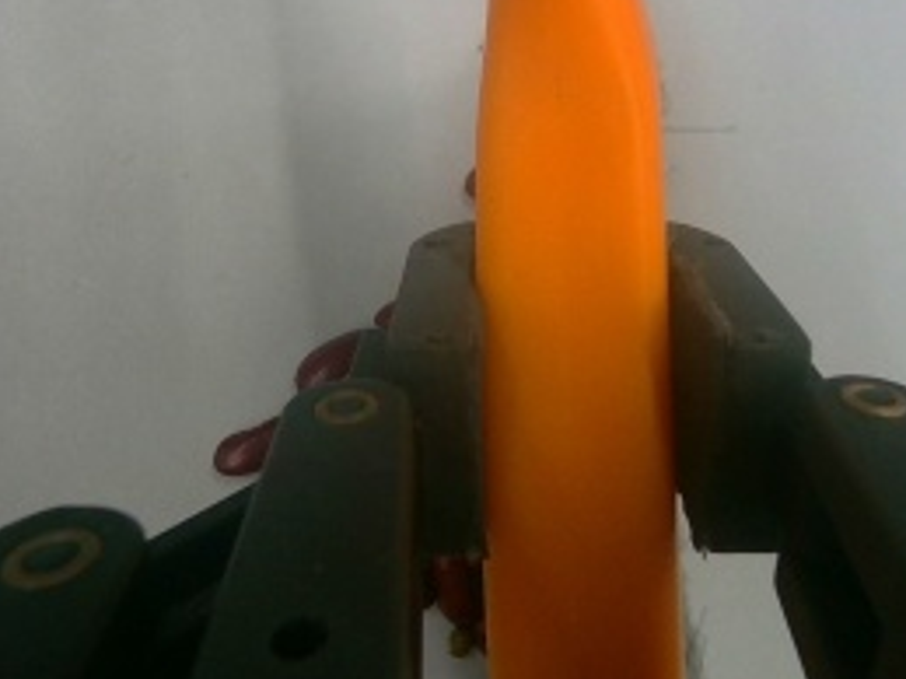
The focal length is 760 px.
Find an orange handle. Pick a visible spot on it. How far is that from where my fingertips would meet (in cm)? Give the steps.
Where the fingertips would meet: at (569, 355), depth ≈ 11.2 cm
Orange handle: at (568, 201), depth ≈ 8.2 cm
Ahead = object depth − fingertip depth = 8.2 − 11.2 = -3.0 cm
Right of the fingertips ≈ -0.3 cm
Down from the fingertips ≈ -1.9 cm
Distance = √(ahead² + right² + down²) = √((-3.0)² + (-0.3)² + (-1.9)²) = 3.6 cm
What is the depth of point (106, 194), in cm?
12.9
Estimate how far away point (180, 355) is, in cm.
12.8
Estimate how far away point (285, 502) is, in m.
0.061
